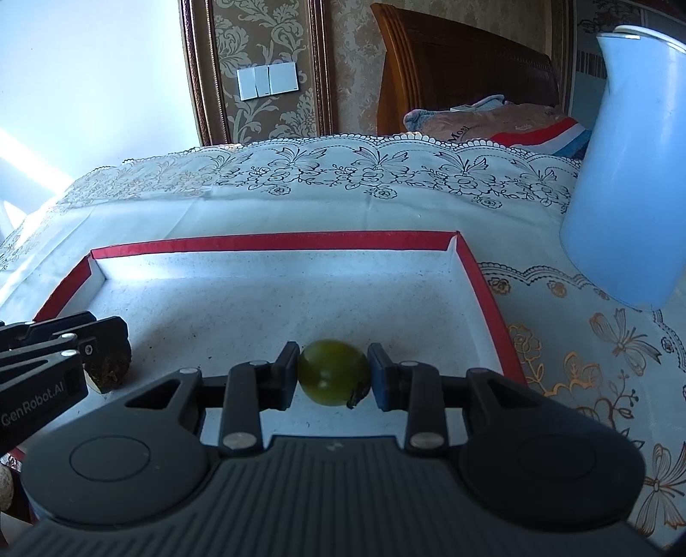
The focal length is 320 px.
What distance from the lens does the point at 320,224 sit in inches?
11.60

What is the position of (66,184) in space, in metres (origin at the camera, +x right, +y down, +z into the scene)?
(-0.729, -0.239, 0.625)

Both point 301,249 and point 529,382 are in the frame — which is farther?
point 301,249

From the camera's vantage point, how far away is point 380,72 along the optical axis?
98.2cm

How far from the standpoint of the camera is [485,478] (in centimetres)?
4.2

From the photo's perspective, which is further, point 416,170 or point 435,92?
point 435,92

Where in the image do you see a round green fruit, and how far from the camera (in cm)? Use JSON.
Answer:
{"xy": [333, 372], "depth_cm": 12.4}

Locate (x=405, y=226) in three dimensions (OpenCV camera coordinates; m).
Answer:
(0.065, -0.040, 0.283)

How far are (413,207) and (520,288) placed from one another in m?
0.14

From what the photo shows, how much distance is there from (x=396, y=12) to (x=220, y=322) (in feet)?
3.80

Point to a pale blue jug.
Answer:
(635, 172)

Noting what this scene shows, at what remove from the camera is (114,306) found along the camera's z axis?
22.0cm

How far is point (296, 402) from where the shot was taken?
15.7 centimetres

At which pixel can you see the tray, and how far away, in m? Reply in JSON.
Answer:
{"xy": [275, 243], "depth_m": 0.226}

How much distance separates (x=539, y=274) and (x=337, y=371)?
0.20 meters

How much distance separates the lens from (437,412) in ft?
0.22

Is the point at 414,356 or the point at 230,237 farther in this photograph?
the point at 230,237

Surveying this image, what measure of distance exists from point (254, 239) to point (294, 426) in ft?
0.44

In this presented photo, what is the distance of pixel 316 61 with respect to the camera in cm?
79.3

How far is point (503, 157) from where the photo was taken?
1.389 feet
